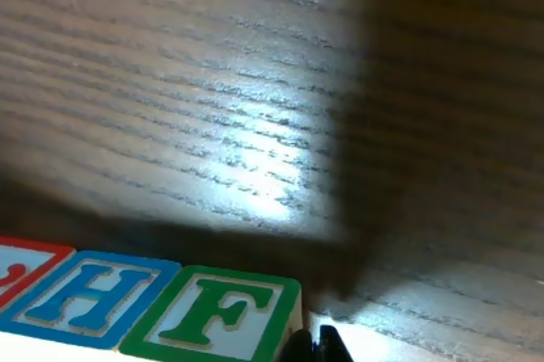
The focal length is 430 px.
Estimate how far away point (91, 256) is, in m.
0.108
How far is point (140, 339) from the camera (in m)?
0.086
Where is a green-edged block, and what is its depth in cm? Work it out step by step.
Position in the image: (249, 301)
Edges: (148, 308), (285, 331)
Apparent span = √((285 - 148)² + (331 - 308)²) = 139 px
True span ≈ 3.0 cm
Distance from the camera = focal length · true span / apparent span = 430 · 3.0 / 139 = 9.3 cm
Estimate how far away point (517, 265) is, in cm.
8.5
